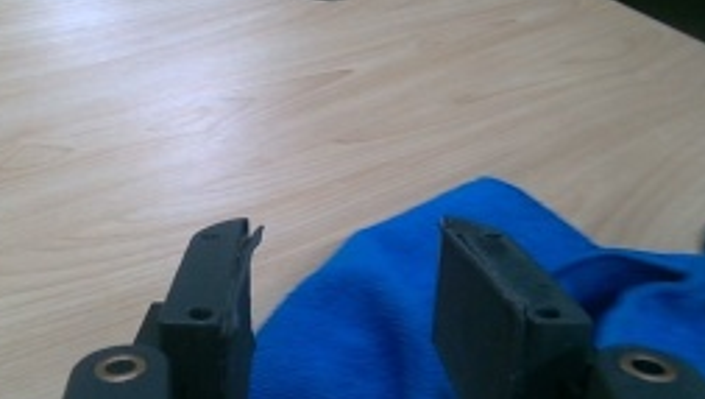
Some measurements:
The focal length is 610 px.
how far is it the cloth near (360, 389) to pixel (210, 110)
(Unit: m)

0.178 m

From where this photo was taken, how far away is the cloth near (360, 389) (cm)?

17.3 cm

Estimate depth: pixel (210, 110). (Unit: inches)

11.8 in

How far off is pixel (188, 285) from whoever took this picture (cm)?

7.9 cm

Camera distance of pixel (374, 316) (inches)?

7.6 in

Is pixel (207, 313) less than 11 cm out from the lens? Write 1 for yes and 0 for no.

1

